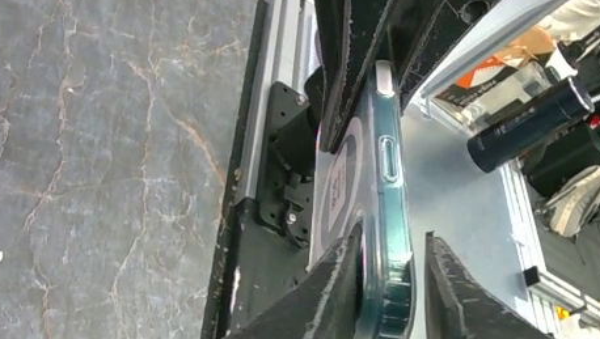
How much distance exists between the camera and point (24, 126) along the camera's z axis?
1.514 ft

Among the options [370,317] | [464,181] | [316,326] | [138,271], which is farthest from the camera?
[464,181]

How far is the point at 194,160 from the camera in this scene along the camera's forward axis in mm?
550

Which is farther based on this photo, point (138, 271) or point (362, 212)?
point (138, 271)

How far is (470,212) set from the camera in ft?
2.778

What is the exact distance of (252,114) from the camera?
633mm

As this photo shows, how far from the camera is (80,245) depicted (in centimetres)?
44.0

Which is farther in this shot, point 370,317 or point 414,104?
point 414,104

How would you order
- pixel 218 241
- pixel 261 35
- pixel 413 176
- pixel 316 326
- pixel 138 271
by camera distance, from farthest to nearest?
pixel 413 176 > pixel 261 35 > pixel 218 241 > pixel 138 271 > pixel 316 326

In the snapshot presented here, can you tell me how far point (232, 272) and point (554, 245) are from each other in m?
3.040

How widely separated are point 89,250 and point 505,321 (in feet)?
1.326

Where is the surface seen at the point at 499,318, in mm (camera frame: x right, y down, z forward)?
(31, 24, 85)

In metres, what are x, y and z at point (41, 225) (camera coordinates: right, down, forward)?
(-0.177, 0.040, 0.429)

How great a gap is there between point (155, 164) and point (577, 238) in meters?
3.475

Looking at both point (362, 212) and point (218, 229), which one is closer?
point (362, 212)

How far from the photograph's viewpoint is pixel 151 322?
1.450 ft

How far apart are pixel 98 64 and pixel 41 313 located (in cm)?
23.1

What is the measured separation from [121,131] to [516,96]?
2.256 feet

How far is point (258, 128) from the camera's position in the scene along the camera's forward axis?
2.027 ft

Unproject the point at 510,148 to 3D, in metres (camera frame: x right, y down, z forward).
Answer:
(0.350, -0.035, 0.899)

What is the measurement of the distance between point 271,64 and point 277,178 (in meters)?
0.171

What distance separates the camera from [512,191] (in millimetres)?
990

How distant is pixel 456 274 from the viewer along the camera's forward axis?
10.7 centimetres
